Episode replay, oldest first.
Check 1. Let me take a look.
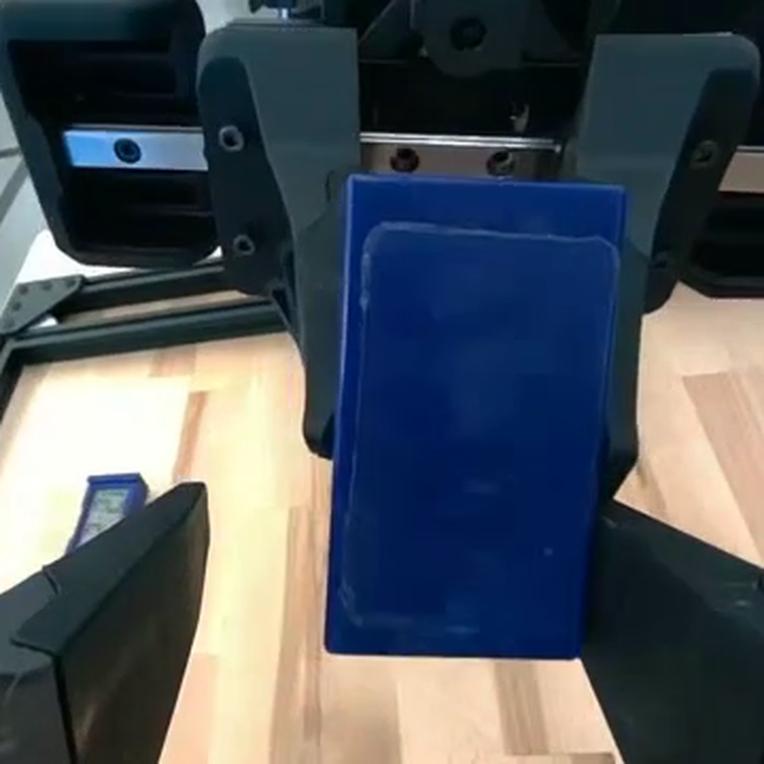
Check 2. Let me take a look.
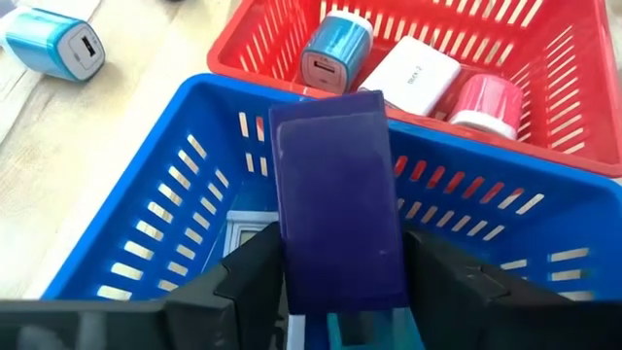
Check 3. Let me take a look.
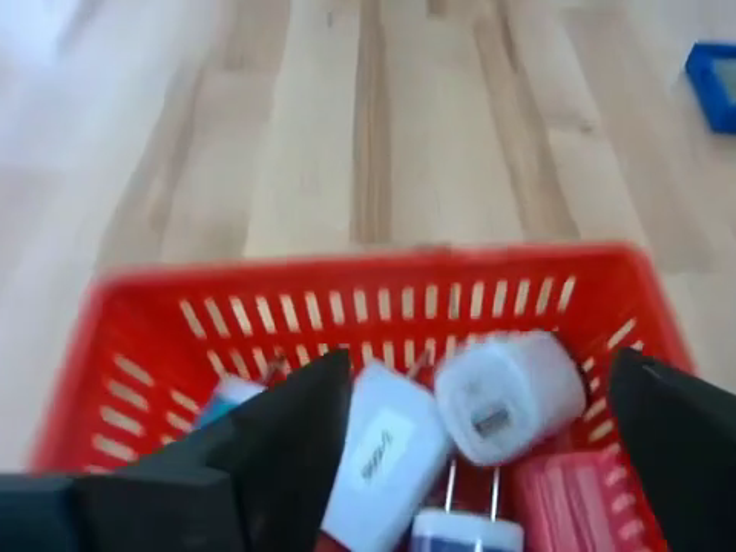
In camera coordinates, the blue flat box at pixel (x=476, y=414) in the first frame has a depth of 3 inches.
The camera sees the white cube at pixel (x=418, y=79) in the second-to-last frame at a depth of 6 inches.
